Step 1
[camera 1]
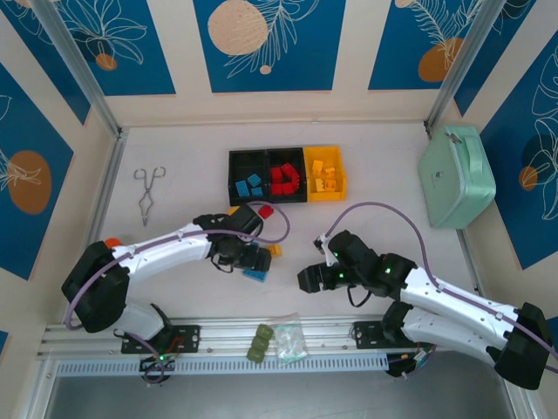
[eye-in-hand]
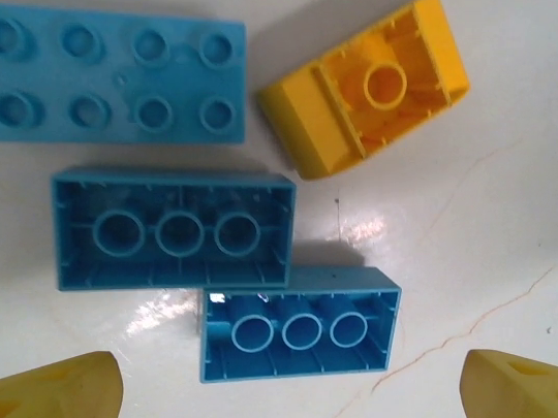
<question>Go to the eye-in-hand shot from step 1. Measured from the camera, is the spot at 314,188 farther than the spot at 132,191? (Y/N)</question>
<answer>Y.</answer>
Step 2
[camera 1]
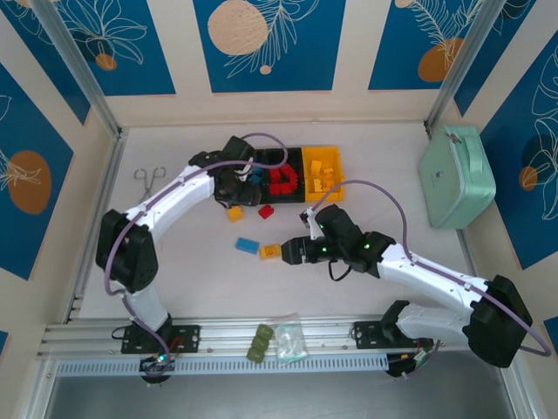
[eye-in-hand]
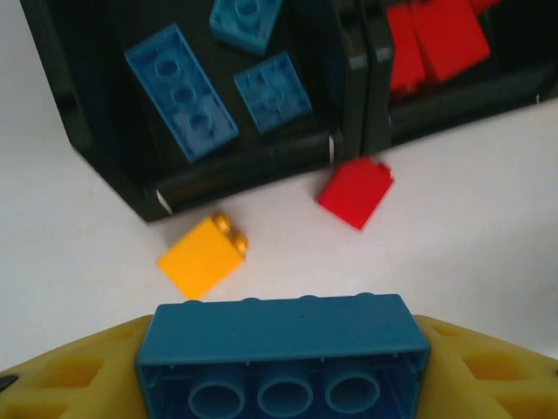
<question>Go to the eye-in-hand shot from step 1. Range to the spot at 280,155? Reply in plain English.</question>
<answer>13.6 cm from the camera.</answer>
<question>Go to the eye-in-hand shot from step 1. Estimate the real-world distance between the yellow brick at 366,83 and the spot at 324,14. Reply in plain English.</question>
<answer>They're about 3.1 cm apart.</answer>
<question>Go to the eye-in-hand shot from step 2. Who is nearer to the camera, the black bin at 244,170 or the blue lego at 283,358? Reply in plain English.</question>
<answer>Going with the blue lego.</answer>
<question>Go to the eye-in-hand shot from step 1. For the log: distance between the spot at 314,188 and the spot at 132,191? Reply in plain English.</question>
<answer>~6.0 cm</answer>
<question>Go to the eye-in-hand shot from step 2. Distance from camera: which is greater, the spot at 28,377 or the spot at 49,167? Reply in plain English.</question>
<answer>I'd go with the spot at 49,167.</answer>
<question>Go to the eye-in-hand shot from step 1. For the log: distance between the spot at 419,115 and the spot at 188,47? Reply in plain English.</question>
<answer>They're about 6.8 cm apart.</answer>
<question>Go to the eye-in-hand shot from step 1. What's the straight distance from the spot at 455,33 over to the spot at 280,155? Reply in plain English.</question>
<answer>Around 7.3 cm.</answer>
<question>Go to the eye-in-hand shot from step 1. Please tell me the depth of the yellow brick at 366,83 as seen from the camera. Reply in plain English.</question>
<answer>About 11.4 cm.</answer>
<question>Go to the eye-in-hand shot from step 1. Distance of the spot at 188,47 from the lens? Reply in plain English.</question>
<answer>10.4 cm.</answer>
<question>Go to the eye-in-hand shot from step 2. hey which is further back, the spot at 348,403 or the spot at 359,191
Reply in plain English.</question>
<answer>The spot at 359,191 is the farther one.</answer>
